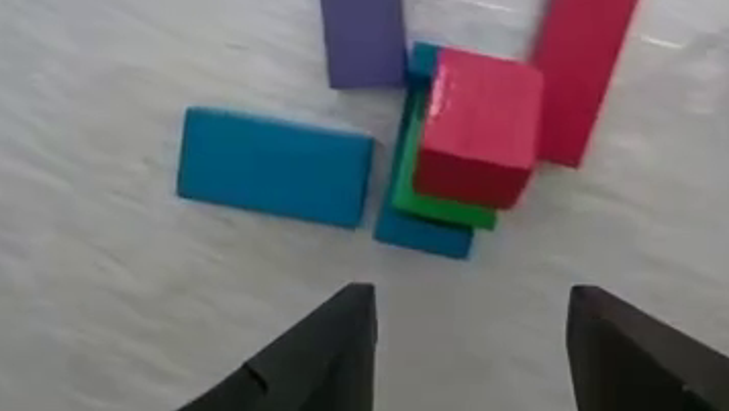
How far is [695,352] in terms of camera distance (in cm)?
7.5

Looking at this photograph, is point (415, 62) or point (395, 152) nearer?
point (415, 62)

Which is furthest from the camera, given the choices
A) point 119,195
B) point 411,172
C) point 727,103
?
point 119,195

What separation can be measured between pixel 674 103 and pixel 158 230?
0.596 ft

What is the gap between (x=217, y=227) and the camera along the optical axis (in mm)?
238

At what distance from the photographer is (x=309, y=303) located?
23.9cm

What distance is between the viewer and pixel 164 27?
0.228 metres

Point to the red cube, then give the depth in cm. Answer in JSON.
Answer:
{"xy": [480, 127], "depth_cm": 16.4}

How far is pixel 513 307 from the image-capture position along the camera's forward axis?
230 millimetres

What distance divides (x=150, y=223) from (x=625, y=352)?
191mm

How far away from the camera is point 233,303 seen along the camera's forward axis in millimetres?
243

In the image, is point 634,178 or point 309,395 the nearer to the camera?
point 309,395

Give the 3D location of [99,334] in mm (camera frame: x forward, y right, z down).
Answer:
(252, -96, 47)

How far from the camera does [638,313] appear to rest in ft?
0.289

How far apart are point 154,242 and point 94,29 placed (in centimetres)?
7.5

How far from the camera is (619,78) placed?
0.211m

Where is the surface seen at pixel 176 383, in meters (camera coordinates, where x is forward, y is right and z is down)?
(0.252, -0.068, 0.065)

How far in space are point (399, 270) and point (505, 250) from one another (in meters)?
0.037
